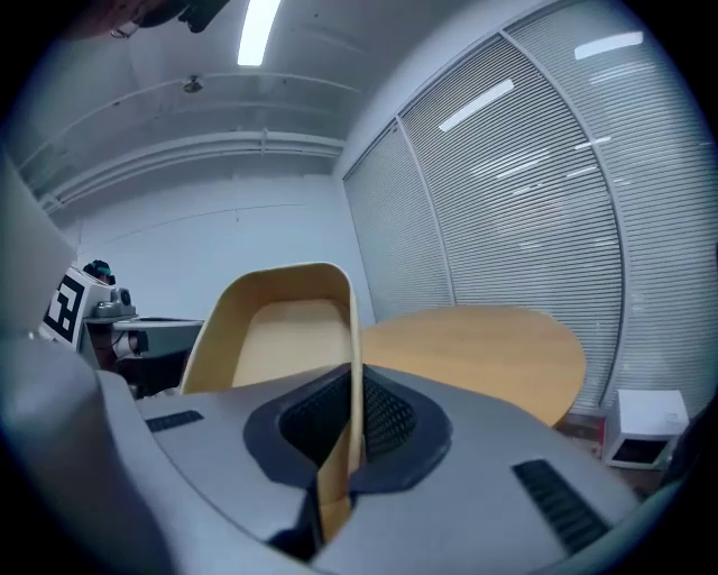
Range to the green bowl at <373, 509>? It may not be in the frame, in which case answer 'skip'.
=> skip
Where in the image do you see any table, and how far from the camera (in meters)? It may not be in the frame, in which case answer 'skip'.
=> <481, 354>, 0.47 m
